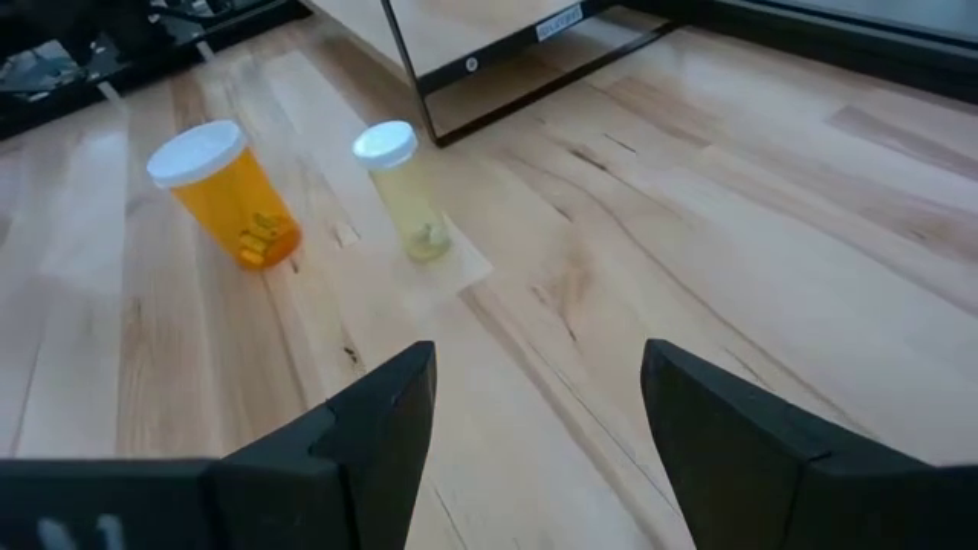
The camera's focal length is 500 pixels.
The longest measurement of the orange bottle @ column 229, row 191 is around 76 mm.
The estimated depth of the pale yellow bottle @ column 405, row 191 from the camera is 215 mm.
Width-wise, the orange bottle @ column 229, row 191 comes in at 39 mm.
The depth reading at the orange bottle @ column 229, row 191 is 233 mm.
